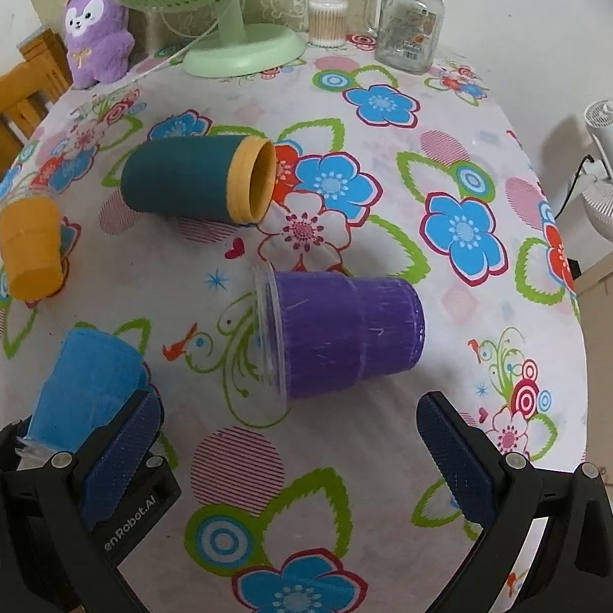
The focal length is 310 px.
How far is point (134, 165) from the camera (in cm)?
19.4
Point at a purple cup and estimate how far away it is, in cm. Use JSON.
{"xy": [333, 330], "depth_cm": 12.9}
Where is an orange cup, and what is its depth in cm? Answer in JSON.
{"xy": [27, 225], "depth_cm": 18.1}
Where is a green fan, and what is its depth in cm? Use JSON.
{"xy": [240, 48], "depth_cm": 30.4}
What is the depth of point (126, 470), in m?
0.08
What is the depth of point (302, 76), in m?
0.30
